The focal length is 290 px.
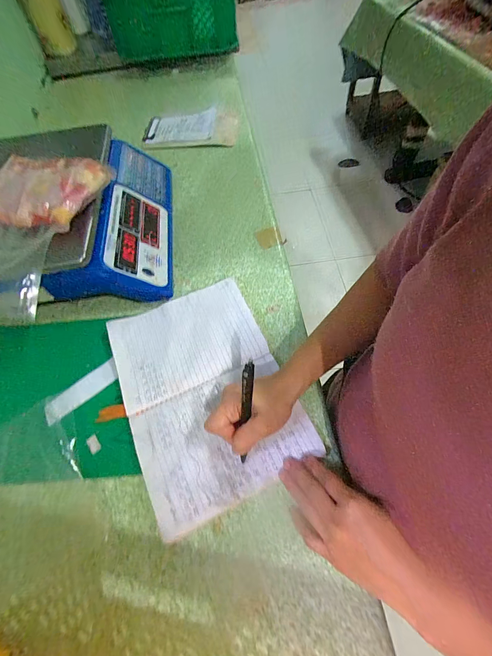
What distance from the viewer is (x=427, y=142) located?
172.7 centimetres

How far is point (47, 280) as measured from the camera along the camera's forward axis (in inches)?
14.64

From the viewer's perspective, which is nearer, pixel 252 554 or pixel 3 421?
pixel 252 554

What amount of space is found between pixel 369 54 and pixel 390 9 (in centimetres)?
27.3

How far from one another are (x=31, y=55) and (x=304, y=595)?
1511 millimetres

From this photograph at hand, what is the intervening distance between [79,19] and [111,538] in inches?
58.82

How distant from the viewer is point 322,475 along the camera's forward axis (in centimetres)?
29.2

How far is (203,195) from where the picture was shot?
0.590 meters

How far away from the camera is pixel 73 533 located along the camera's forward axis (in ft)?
1.046

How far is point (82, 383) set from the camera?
1.299 feet

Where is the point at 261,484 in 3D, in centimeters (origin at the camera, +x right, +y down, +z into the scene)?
(1.8, 17.5, 32.1)

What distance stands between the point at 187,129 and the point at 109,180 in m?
0.398

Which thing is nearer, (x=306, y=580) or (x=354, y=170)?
(x=306, y=580)

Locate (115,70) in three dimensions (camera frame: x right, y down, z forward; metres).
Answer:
(-0.456, -0.899, 0.998)

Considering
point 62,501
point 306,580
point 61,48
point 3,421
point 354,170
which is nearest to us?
point 306,580

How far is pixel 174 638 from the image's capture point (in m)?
0.269

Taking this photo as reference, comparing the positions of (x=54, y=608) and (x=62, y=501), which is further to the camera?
(x=62, y=501)

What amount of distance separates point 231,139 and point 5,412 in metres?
0.683

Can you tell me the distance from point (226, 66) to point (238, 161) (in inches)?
23.33

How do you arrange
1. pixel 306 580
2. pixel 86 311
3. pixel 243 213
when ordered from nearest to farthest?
1. pixel 306 580
2. pixel 86 311
3. pixel 243 213

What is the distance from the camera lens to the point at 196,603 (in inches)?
11.04

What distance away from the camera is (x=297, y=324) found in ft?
1.396

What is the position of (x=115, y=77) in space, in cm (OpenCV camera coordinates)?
(-46.9, -90.0, 102.9)
